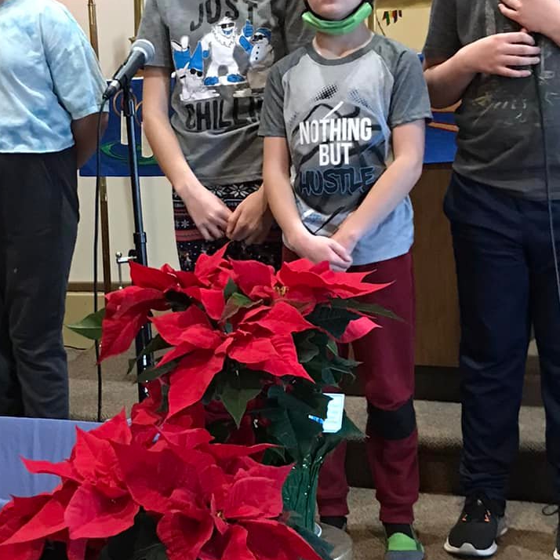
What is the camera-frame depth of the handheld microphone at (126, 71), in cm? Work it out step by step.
Edges: (146, 39), (105, 102)
Real span parallel to the image plane: about 12.3 cm
Apparent span = sqrt((146 - 105)^2 + (102 - 39)^2) = 75 px
Focal length: about 1250 px
Depth = focal length * real span / apparent span = 1250 * 12.3 / 75 = 205.0 cm
